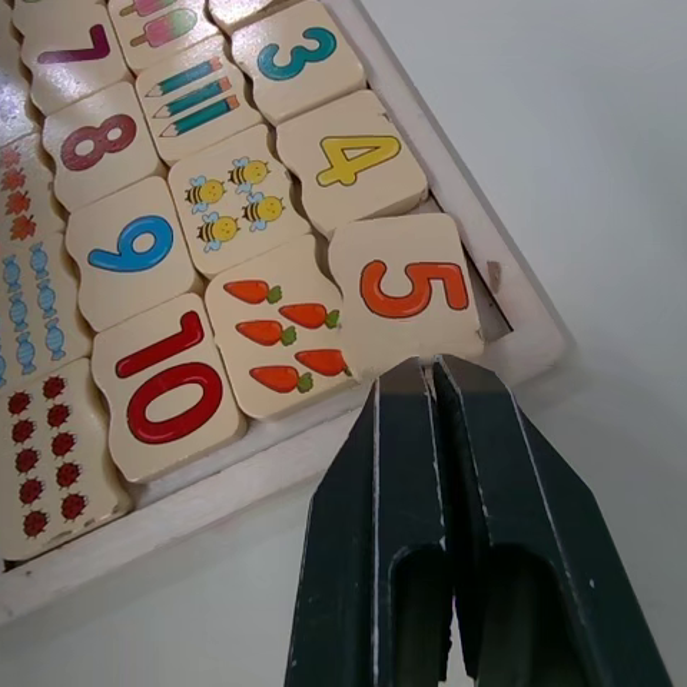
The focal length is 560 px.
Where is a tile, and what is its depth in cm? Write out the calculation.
Location: (159, 368)
Opposite edges: (110, 407), (223, 367)
Apparent span = √((223 − 110)² + (407 − 367)²) = 120 px
Real span ≈ 2.6 cm
Depth = focal length × real span ÷ apparent span = 560 × 2.6 ÷ 120 = 12.1 cm
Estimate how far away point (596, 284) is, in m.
0.11
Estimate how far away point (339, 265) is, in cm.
12.0
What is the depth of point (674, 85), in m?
0.13
